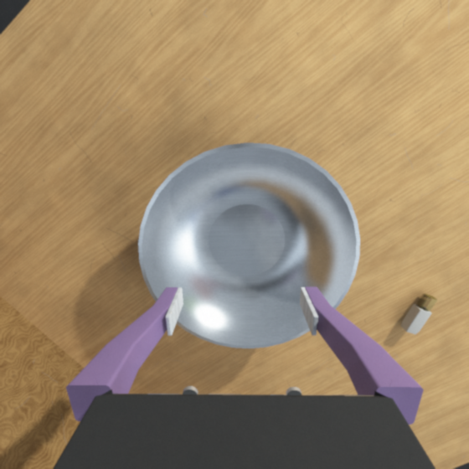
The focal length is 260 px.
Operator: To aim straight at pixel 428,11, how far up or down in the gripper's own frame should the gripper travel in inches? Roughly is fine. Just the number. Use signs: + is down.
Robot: -7
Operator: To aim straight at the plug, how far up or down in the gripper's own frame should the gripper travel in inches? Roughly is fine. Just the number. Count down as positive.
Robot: 3
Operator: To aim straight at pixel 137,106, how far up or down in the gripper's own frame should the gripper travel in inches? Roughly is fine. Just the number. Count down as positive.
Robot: -5
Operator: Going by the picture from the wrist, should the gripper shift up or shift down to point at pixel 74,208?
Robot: up
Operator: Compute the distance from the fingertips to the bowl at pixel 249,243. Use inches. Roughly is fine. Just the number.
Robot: 4
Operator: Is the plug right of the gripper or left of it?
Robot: right
